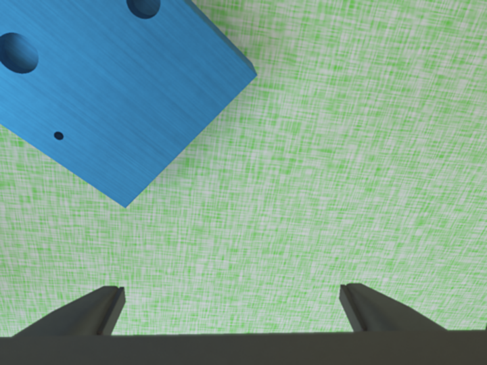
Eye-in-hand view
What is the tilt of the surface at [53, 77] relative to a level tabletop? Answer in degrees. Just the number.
0

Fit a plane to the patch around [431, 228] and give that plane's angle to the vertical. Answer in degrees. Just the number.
90

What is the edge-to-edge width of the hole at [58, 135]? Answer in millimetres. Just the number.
5

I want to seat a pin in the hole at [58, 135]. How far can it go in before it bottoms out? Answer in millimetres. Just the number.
6

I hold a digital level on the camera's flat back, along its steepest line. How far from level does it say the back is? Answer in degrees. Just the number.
30

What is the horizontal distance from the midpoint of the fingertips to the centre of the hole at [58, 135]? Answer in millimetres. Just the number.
92

